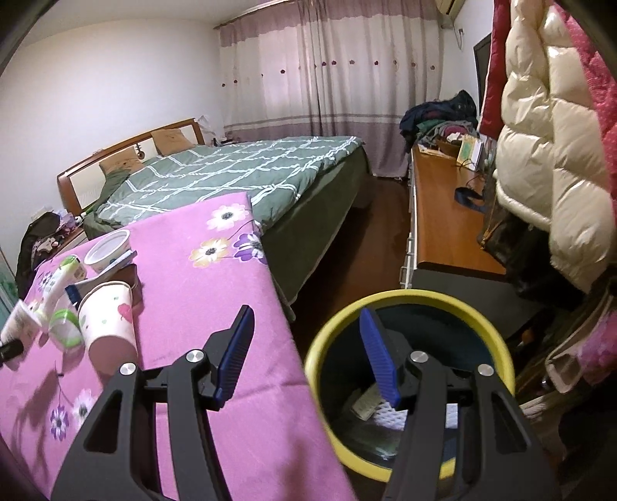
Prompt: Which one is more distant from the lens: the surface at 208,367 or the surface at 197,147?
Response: The surface at 197,147.

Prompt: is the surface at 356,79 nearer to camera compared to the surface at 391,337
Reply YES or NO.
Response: NO.

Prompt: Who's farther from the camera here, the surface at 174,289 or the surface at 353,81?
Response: The surface at 353,81.

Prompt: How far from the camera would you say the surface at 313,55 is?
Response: Roughly 2.14 metres.

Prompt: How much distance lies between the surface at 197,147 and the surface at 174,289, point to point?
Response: Roughly 2.68 metres.

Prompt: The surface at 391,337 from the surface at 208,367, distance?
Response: Roughly 0.07 metres.

